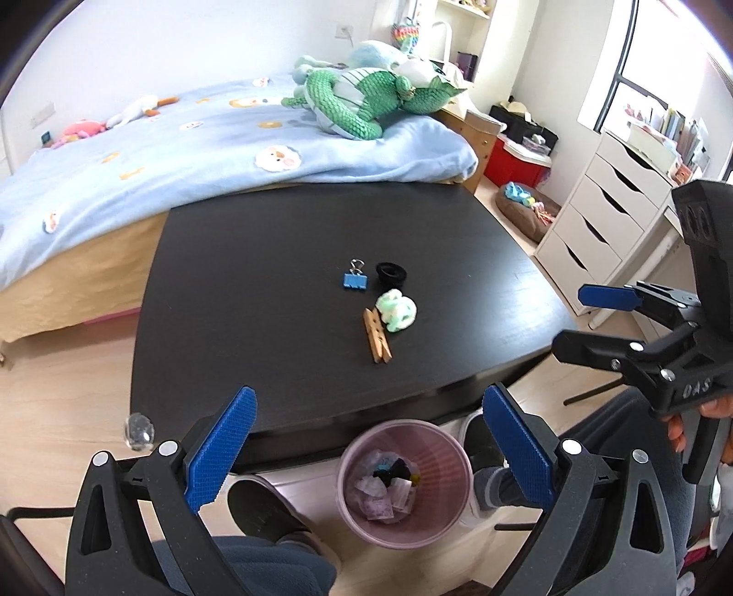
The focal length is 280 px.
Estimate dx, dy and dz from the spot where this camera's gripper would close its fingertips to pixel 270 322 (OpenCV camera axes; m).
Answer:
(-0.103, -0.023, 0.153)

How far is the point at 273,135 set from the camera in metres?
0.53

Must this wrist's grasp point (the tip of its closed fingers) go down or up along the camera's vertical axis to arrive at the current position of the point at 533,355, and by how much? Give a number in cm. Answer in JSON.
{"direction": "down", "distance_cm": 2.3}

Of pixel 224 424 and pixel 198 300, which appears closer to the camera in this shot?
pixel 224 424

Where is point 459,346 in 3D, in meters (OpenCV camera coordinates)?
(0.099, 0.039, 0.300)

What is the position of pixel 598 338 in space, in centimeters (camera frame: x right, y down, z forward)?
(11.5, 1.4, 10.8)

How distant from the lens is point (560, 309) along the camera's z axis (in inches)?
14.40

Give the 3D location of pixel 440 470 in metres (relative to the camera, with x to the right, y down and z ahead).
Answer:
(0.129, 0.290, 0.446)

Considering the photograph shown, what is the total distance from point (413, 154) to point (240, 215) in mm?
362

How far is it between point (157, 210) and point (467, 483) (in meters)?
0.69

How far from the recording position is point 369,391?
0.26 metres

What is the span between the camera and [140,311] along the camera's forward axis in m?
0.26

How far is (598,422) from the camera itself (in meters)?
0.24

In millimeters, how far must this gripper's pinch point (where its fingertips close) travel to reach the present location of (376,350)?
138

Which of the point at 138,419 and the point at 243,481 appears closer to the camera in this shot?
the point at 138,419

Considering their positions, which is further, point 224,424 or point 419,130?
point 419,130

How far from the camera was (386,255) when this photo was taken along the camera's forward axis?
14.60 inches

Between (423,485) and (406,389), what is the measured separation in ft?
1.25

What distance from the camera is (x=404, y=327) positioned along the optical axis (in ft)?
0.97

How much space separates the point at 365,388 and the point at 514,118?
1.74 metres

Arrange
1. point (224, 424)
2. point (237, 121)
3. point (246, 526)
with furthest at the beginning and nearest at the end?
point (237, 121) > point (246, 526) > point (224, 424)

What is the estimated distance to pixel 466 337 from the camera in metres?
0.31

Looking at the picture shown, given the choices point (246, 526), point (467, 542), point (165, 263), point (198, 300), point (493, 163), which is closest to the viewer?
point (198, 300)

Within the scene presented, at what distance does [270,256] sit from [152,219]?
0.945ft

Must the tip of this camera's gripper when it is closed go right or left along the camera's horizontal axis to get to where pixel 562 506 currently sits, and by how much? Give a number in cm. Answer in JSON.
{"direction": "right", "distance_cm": 4.7}

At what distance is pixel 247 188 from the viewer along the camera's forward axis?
0.42 meters

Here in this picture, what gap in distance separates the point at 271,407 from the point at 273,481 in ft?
1.31
